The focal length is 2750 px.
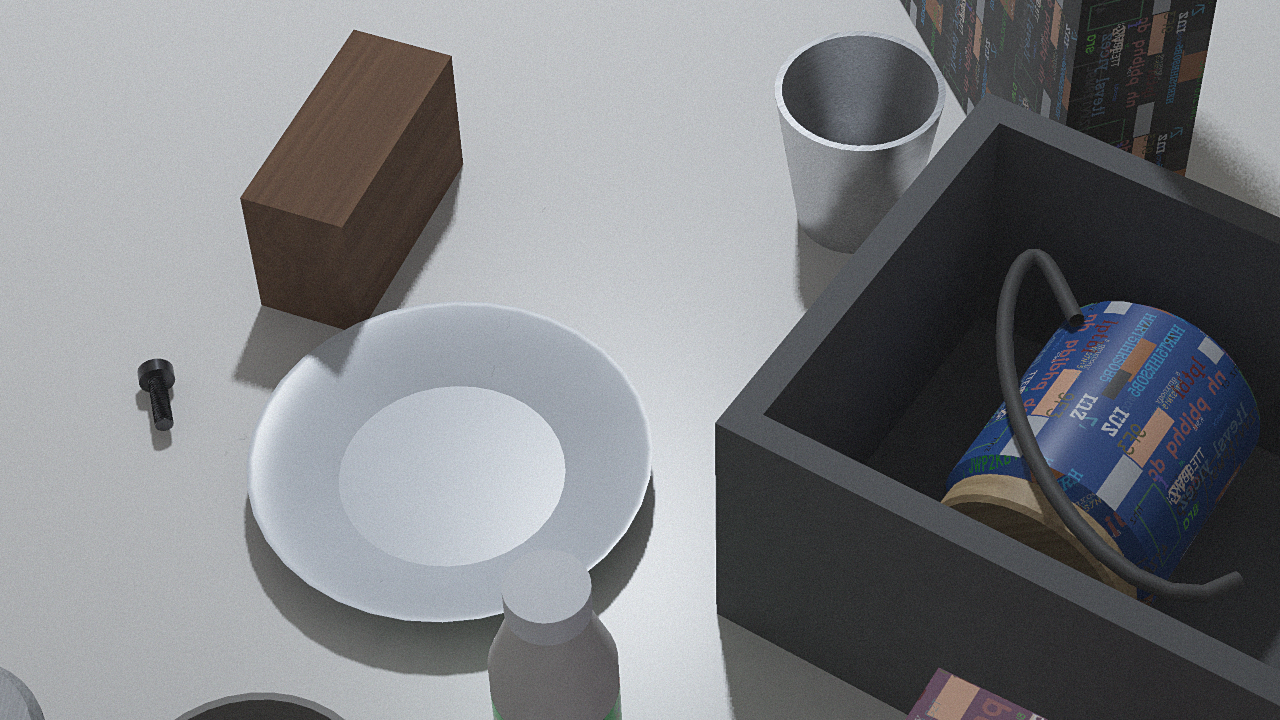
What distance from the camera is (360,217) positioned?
1142 millimetres

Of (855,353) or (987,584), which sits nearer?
(987,584)

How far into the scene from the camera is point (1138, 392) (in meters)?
1.029

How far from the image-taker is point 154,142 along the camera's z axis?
1256mm

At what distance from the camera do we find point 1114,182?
106.7 cm

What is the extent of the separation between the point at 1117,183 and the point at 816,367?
14.7 centimetres

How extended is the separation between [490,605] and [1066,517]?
0.757 ft

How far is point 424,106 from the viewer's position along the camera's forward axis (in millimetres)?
1176

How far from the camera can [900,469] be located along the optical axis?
3.675ft

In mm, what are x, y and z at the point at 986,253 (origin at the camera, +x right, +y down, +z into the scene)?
(144, -44, 1140)

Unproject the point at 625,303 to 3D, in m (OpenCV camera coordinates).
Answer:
(-0.006, -0.024, 1.186)

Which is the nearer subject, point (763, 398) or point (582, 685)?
point (582, 685)

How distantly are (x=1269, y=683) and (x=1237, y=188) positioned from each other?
1.192 feet

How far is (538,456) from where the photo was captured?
1.128 m

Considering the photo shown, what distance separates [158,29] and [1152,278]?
1.632ft

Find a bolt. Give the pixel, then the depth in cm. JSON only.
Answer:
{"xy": [158, 386], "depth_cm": 114.8}

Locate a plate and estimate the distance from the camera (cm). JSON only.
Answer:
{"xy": [446, 457], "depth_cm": 112.9}

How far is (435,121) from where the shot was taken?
1.193 meters
